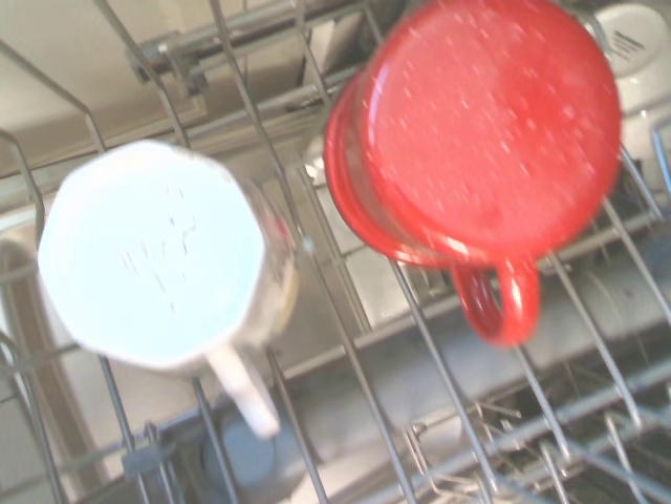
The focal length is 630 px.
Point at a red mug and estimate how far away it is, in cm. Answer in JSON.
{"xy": [474, 135], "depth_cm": 18.3}
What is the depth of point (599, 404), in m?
0.254
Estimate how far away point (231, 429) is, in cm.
25.7
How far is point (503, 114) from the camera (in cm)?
18.2
